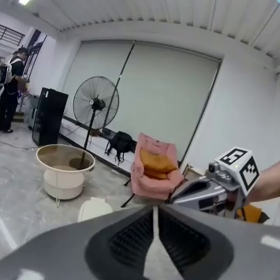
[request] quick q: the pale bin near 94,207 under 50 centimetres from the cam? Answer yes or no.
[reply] no
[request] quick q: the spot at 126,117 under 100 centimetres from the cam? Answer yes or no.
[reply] no
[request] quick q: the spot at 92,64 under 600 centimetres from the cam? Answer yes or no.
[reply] yes
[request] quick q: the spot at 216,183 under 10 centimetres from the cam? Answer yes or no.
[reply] no
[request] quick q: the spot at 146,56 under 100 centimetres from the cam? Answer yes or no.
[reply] no
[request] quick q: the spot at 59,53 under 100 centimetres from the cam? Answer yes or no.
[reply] no
